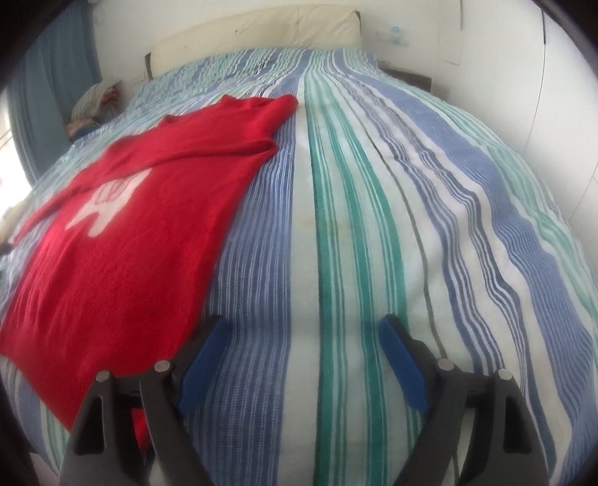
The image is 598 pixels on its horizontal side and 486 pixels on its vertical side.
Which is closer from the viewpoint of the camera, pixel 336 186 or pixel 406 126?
pixel 336 186

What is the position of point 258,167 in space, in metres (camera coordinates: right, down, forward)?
(-0.038, -0.075, 0.185)

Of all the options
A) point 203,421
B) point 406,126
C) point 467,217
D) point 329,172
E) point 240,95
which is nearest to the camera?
point 203,421

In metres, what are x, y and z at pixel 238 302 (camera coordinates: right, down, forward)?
(-0.031, 0.023, 0.109)

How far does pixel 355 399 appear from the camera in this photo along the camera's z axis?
3.01 inches

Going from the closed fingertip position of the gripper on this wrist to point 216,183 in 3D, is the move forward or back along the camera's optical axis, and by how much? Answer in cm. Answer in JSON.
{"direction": "forward", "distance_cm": 4.0}

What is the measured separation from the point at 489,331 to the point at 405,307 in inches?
1.99

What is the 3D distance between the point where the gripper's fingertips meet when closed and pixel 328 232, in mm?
51

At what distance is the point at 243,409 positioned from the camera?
0.08m

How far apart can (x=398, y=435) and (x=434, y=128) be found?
296 mm

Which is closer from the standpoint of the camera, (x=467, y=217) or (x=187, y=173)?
(x=467, y=217)

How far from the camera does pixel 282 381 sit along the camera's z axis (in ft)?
0.28

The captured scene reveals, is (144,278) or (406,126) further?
(406,126)

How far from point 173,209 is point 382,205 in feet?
0.49

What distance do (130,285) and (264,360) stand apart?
9.5 cm

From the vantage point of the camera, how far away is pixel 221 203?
0.504 feet

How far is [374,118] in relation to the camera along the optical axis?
0.24 meters

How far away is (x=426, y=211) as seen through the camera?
0.13 metres

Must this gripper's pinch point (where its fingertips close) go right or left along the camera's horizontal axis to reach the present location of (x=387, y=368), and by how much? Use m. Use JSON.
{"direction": "right", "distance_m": 0.034}

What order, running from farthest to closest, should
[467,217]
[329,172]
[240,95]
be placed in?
[240,95]
[329,172]
[467,217]

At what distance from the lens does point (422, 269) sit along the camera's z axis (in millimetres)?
108

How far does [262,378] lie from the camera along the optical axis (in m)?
0.09

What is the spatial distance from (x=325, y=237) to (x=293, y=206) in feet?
0.11

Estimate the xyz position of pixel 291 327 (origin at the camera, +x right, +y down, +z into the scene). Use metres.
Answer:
(-0.005, 0.032, 0.099)

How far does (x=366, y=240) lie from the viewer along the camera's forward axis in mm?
124

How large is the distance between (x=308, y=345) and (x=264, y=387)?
2.6cm

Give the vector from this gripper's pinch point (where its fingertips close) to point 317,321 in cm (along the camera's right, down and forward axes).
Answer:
(0.6, -0.7, -3.0)
